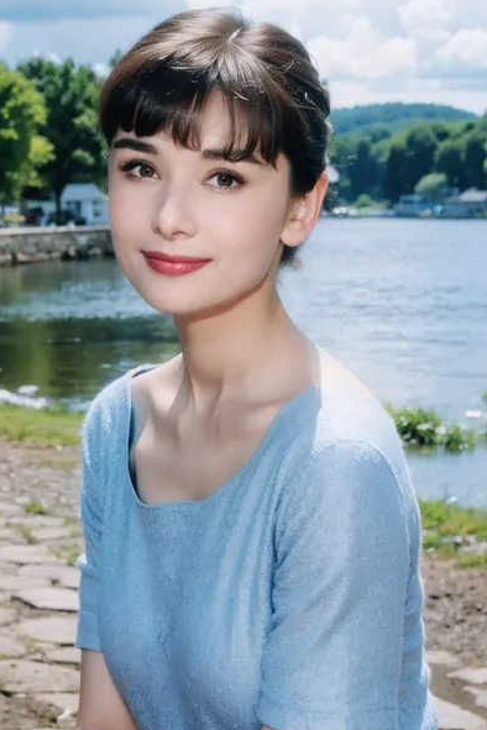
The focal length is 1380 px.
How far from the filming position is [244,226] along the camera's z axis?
6.52 ft

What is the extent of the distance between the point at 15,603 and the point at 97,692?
3.05m

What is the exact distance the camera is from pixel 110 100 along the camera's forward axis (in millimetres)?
2048

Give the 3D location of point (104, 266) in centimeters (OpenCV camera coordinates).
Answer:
(-588, -418, 5850)

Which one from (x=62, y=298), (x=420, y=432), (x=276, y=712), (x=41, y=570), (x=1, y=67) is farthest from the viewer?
(x=1, y=67)

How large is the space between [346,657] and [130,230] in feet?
2.28

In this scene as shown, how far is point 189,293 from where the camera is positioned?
2.01 meters

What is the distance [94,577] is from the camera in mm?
2224

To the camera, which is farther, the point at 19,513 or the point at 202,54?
the point at 19,513

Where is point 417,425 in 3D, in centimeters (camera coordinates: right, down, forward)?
(141, 49, 1121)

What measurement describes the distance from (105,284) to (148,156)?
41.3 metres

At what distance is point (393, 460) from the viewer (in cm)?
182

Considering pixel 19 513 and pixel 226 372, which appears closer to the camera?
pixel 226 372

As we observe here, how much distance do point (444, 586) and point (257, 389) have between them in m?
3.81

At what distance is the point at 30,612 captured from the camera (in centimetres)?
508

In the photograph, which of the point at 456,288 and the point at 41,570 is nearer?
the point at 41,570

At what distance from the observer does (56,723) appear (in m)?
3.98

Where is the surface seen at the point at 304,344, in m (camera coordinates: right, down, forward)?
(0.09, -0.03, 2.07)

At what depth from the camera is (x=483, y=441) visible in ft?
38.2

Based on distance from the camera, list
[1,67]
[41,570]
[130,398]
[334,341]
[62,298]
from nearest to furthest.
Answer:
[130,398], [41,570], [334,341], [62,298], [1,67]

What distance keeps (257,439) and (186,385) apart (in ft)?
0.92

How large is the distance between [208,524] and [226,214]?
441mm

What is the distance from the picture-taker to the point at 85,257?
67.6 meters
